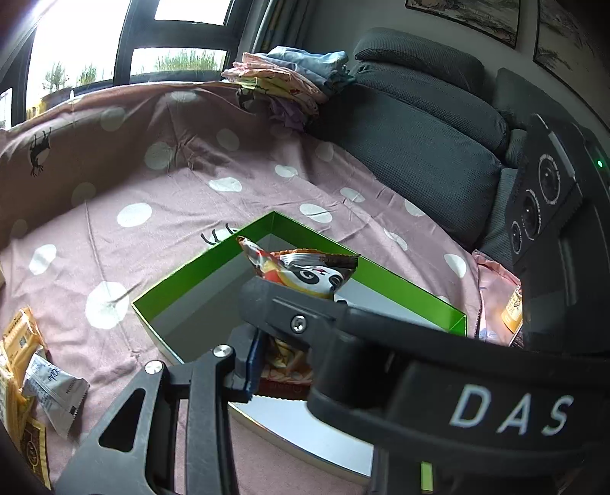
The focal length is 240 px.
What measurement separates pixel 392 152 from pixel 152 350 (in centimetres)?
72.2

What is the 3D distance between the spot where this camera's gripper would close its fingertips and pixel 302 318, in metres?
0.068

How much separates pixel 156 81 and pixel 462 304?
155.0cm

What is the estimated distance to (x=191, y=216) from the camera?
34.9 cm

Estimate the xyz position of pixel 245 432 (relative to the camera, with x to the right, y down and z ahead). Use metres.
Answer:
(-0.052, 0.158, 0.150)

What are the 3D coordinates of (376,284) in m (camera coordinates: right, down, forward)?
(0.083, 0.042, 0.266)

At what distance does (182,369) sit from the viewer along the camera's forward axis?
0.068 m

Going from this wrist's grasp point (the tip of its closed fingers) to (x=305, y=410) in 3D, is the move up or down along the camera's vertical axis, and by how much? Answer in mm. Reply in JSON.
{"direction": "down", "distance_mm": 114}

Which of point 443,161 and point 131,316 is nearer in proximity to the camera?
point 131,316

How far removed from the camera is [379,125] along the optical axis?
0.652 meters

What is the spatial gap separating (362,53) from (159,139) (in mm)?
853

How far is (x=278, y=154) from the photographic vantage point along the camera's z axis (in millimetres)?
624

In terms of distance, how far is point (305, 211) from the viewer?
0.458 metres

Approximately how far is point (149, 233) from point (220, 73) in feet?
4.433

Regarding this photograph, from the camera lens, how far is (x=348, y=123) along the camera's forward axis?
688 millimetres

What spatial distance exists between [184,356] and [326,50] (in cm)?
141.5

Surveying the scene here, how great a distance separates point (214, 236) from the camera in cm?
32.9

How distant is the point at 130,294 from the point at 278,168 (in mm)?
473

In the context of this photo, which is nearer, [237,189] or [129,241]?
[129,241]

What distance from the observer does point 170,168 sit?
1.409ft

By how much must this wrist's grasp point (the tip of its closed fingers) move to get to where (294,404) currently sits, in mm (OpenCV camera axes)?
(-10, 108, 49)

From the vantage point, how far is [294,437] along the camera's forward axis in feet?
0.509

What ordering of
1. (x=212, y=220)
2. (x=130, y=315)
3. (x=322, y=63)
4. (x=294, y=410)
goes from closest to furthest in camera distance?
(x=294, y=410)
(x=130, y=315)
(x=212, y=220)
(x=322, y=63)

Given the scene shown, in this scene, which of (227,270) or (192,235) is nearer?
(227,270)

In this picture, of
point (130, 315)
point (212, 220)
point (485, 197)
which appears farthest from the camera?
point (485, 197)

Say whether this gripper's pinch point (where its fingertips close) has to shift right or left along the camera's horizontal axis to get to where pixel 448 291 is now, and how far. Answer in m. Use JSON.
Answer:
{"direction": "right", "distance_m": 0.276}

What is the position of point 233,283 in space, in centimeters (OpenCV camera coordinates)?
(-7.4, 3.5, 23.1)
